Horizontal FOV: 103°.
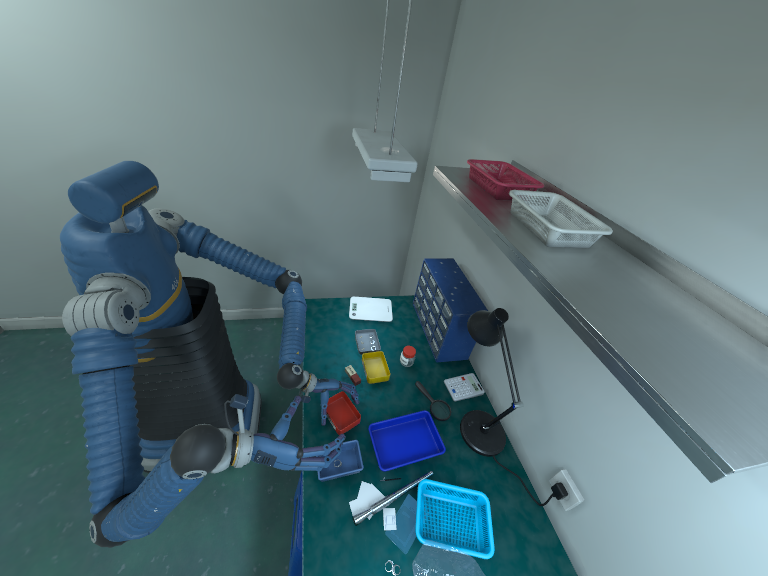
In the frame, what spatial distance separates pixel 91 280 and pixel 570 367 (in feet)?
4.644

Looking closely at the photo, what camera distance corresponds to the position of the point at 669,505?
0.658 metres

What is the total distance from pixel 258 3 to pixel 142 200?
1.094 m

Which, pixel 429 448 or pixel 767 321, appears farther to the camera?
pixel 429 448

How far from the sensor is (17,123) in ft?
4.681

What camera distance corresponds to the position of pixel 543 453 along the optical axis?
3.334 ft

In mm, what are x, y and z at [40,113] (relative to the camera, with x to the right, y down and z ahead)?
(-1601, -813, 1421)

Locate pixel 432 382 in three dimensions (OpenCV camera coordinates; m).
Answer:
(0.206, 0.402, 1.297)

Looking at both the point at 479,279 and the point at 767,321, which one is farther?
the point at 479,279

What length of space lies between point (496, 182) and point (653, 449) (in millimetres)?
735

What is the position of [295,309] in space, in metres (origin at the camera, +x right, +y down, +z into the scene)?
(-0.352, 0.085, 1.211)

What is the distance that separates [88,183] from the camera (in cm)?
76.6

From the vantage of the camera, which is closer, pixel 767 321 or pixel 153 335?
pixel 767 321

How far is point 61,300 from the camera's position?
2.031 m

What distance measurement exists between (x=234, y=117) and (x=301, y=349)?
1299mm

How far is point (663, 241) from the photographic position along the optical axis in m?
0.656

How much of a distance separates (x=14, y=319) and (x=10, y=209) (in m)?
0.878

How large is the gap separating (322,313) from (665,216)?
4.258ft

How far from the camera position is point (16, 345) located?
1995 millimetres

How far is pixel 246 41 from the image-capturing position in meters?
1.405

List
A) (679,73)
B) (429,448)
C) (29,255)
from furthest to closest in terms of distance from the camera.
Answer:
(29,255)
(429,448)
(679,73)

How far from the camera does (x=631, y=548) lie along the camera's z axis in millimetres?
740

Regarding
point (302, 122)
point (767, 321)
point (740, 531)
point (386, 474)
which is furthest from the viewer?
point (302, 122)
